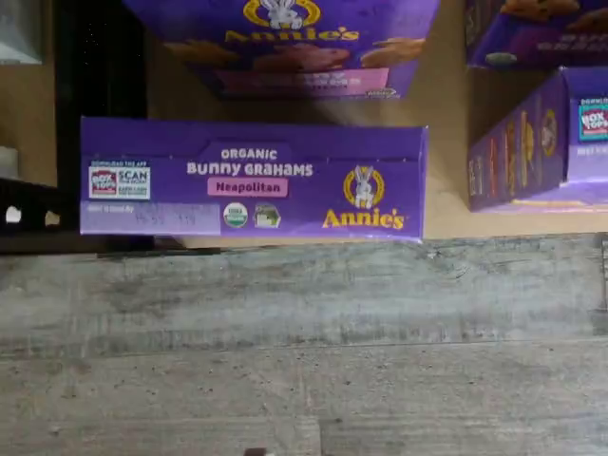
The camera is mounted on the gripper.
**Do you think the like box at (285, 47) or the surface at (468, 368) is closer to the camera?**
The like box at (285, 47) is the nearer one.

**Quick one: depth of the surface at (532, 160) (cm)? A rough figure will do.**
Estimated at 26 cm.

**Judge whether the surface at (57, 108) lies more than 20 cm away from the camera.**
yep

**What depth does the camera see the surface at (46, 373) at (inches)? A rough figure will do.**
Estimated at 20 in.

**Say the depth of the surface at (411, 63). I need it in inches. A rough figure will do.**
It's about 13 in away.

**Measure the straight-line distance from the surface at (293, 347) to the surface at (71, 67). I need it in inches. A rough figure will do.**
About 11 in, straight-line.

